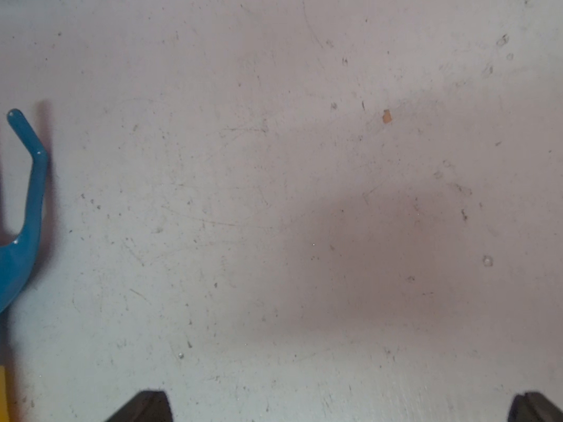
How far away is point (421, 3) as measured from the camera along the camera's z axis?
16.6cm

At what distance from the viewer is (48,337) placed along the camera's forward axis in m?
0.202

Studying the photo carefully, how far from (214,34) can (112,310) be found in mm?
142

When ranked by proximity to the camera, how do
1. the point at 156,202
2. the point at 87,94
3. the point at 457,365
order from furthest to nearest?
the point at 87,94, the point at 156,202, the point at 457,365

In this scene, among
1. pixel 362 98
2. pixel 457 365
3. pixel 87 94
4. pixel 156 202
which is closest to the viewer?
pixel 457 365

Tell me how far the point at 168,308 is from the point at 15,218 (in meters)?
0.100

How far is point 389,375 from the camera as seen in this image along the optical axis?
0.148 meters

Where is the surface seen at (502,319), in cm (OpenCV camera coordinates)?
(9.5, 4.4, 13.6)

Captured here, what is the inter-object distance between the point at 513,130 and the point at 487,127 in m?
0.011

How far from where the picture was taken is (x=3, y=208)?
0.221 m

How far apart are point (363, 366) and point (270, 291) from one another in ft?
0.173

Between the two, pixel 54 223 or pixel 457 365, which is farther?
pixel 54 223

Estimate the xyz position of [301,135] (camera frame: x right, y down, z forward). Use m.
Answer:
(0.011, -0.035, 0.176)

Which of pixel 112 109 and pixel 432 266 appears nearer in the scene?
pixel 432 266

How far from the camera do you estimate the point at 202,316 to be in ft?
0.584

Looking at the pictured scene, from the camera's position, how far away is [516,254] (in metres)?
0.138

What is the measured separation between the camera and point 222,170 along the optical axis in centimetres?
18.5

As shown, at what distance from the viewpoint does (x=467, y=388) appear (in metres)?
0.137

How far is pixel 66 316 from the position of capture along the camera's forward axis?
200 mm

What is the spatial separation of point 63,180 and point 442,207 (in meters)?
0.196

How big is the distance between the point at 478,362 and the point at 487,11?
0.501 ft

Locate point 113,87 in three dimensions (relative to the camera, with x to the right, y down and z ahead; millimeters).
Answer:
(-87, -62, 212)

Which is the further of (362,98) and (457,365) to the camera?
(362,98)
